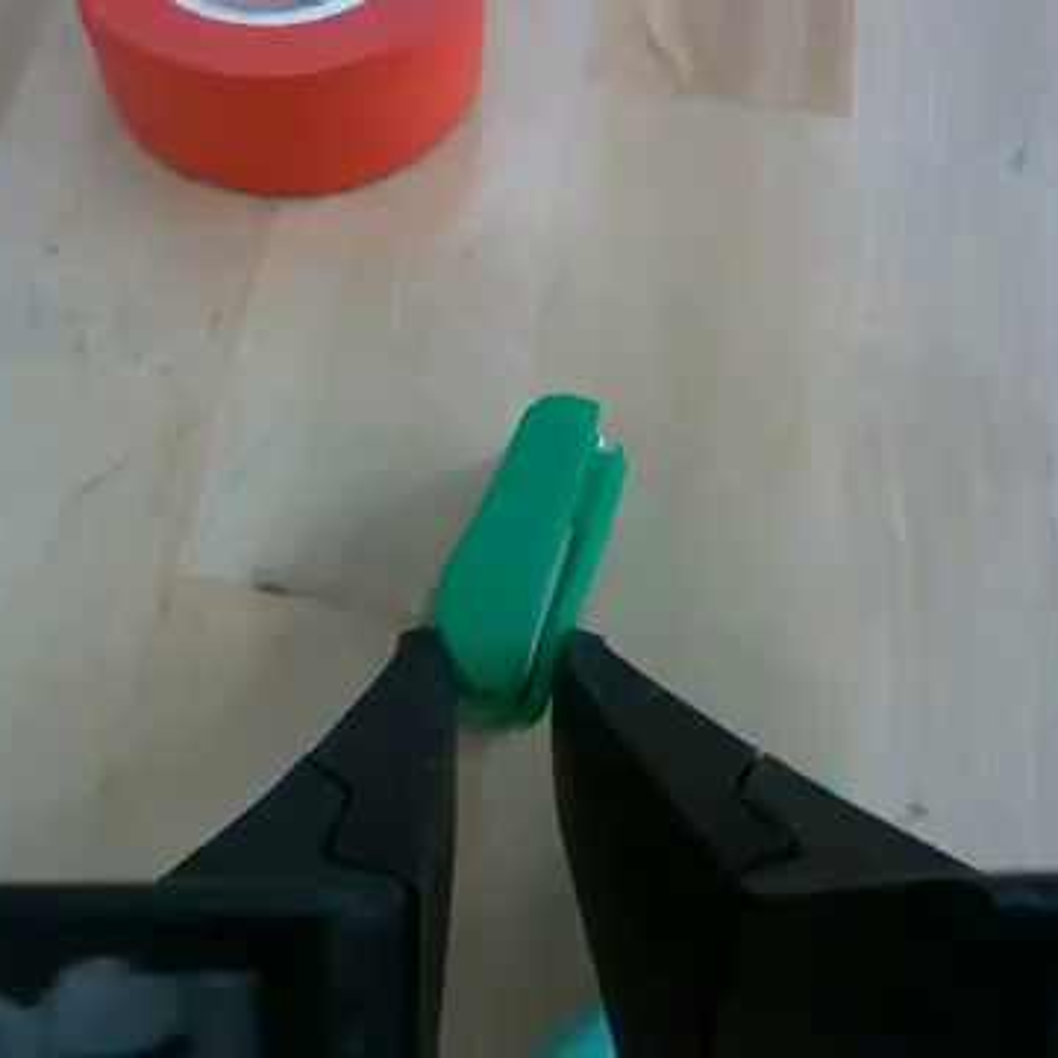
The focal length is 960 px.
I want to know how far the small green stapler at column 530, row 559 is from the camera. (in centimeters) 10.7 centimeters
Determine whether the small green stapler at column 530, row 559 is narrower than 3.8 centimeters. Yes
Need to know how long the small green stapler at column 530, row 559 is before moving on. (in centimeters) 4.0 centimeters
